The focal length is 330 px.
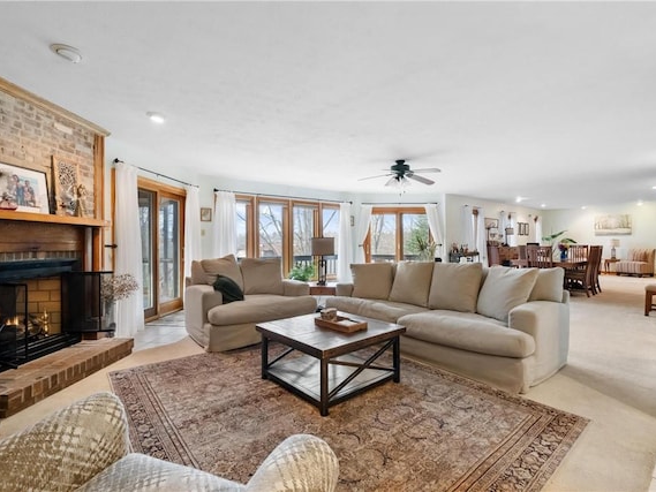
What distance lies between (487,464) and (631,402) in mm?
1447

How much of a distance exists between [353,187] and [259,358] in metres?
4.52

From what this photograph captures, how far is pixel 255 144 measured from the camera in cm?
398

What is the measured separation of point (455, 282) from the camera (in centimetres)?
343

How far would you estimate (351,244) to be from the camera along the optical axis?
7634 millimetres

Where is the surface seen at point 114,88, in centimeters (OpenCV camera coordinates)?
(-164, -122, 258)

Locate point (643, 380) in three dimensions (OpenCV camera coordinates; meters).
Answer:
(2.52, 1.07, 2.64)

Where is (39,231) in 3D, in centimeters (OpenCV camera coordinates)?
(-253, -13, 295)

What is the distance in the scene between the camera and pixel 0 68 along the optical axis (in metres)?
2.33

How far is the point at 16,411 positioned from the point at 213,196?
414 centimetres

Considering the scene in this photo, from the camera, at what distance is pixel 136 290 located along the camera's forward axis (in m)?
4.09

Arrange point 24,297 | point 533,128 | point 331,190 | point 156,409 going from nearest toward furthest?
point 156,409 → point 24,297 → point 533,128 → point 331,190

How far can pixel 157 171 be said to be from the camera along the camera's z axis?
4.68 m

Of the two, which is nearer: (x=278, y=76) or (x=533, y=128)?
(x=278, y=76)

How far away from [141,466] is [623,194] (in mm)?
10588

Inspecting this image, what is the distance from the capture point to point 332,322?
268cm

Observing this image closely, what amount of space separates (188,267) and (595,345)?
5.38 m

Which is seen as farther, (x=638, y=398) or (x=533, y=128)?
(x=533, y=128)

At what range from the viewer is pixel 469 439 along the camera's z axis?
1.87 m

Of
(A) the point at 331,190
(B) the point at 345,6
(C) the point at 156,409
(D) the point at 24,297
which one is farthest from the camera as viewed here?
(A) the point at 331,190

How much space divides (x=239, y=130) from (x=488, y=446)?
3.38 meters

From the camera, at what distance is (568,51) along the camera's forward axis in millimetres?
2036

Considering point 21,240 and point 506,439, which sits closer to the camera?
point 506,439
